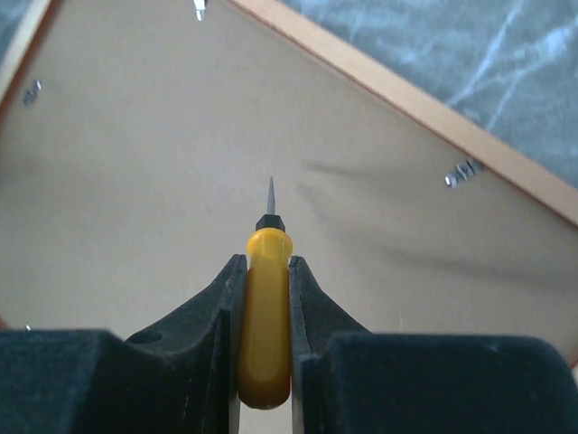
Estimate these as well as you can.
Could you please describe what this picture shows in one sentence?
A dark gripper holds a yellow-handled screwdriver above a brown board with a wooden frame, which lies on a blue-grey marbled surface.
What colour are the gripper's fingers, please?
Dark grey or black
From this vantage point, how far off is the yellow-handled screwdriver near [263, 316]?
108 mm
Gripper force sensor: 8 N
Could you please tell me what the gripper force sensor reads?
8 N
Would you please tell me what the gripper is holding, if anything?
A screwdriver
